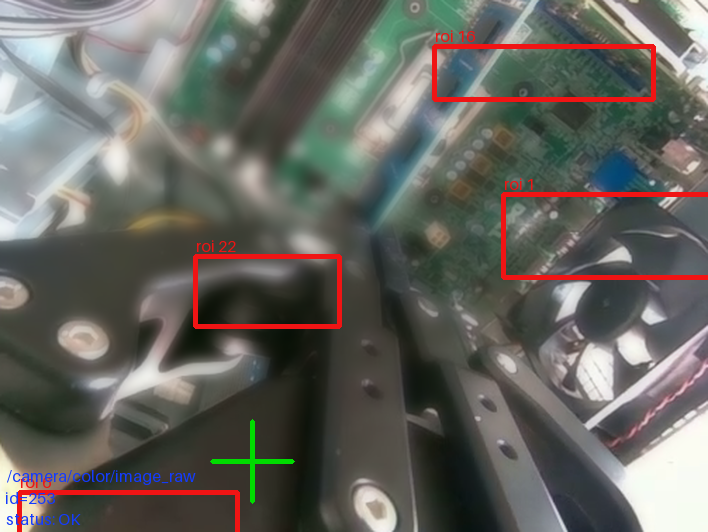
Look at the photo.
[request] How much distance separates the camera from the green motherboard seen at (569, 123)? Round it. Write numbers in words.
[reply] thirty-two centimetres
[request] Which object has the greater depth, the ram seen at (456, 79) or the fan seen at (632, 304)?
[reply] the fan
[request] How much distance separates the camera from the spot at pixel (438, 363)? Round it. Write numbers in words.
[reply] ten centimetres
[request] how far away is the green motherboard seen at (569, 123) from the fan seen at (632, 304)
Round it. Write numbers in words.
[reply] twelve centimetres
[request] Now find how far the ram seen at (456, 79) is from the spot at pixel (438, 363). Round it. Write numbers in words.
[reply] nine centimetres
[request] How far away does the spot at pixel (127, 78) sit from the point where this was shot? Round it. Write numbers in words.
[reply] thirty centimetres
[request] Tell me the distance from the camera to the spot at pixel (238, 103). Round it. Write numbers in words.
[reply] thirty centimetres
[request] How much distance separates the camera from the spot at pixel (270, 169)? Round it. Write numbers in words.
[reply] thirty-one centimetres
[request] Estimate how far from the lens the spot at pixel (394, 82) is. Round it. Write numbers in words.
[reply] thirty centimetres
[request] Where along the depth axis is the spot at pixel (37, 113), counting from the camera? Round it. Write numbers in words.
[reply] twenty-three centimetres
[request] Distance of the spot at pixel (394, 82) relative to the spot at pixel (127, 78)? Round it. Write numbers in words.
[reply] fifteen centimetres
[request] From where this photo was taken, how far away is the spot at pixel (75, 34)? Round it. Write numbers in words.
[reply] twenty-five centimetres
